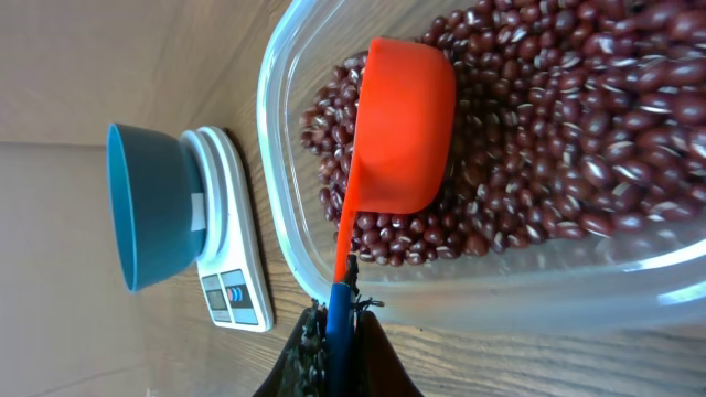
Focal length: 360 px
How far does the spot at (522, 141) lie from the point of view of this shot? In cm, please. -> 11.8 cm
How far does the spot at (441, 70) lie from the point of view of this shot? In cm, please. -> 11.2 cm
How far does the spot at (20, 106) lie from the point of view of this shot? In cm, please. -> 69.0 cm
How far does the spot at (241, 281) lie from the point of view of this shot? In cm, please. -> 34.1 cm
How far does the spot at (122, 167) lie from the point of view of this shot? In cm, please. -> 40.1 cm
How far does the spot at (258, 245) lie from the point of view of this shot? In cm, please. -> 35.0 cm
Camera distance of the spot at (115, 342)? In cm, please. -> 96.6 cm
